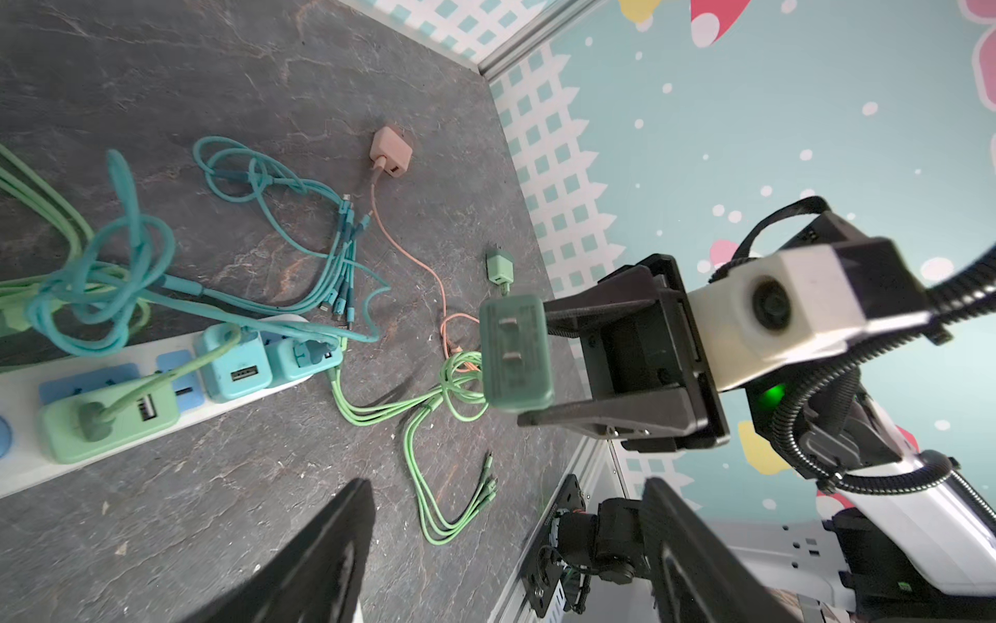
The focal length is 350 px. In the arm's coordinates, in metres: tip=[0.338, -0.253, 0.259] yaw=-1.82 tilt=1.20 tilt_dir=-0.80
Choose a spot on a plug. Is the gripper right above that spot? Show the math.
Plug: at (392, 148)
Spot straight below the gripper: (194, 493)
Offset right in the picture ≈ 0.074 m
Offset up in the picture ≈ 0.334 m
Picture right, in the arm's axes = (cos(yaw), sin(yaw)) = (cos(-1.82), sin(-1.82)) = (-0.247, -0.969)
Picture up, in the arm's axes = (-sin(yaw), cos(yaw)) = (0.969, -0.247)
Move = offset right * picture right + offset up * picture up = 0.074 * (-0.247, -0.969) + 0.334 * (0.969, -0.247) = (0.305, -0.154) m
New position = tip + move = (0.338, -0.253) + (0.305, -0.154) = (0.643, -0.407) m
Length of the move = sqrt(0.305^2 + (-0.154)^2) = 0.342 m
Lined up (within 0.02 m)? 0.342 >= 0.02, so no
